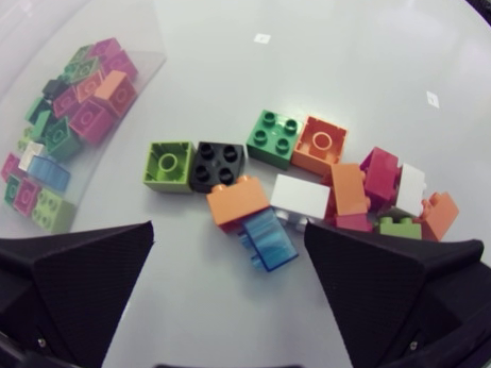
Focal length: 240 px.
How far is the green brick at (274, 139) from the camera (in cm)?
16.2
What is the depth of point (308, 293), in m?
0.134
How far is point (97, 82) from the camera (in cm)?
16.1
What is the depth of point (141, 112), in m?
0.212
